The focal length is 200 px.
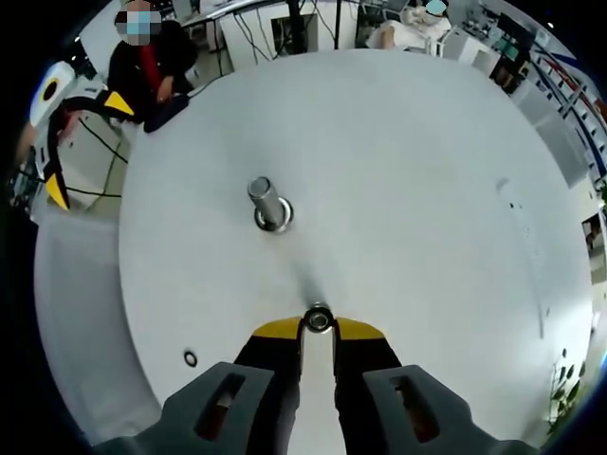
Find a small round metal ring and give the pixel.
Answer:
(320,319)

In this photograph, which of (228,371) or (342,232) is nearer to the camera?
(228,371)

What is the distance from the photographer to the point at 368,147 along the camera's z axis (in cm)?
22.6

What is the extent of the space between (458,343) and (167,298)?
1.076ft

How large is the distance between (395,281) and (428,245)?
5.3 cm

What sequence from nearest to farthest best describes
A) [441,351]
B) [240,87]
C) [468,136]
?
1. [441,351]
2. [468,136]
3. [240,87]

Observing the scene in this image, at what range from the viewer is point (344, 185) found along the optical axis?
0.210 metres

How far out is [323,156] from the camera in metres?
0.222

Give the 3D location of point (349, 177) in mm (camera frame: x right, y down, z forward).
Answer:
(43, -59, 213)

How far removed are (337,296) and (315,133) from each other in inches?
7.66

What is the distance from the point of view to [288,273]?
0.600 feet

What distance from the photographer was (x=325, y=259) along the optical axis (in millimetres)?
186

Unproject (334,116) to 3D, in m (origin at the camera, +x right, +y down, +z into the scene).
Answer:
(0.033, -0.160, 0.246)

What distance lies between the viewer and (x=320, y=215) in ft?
0.655

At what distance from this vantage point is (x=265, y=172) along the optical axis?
21.8 cm

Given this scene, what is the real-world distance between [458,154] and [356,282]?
0.246 meters

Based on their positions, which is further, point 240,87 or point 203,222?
point 240,87

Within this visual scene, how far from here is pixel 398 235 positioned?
19.0 cm
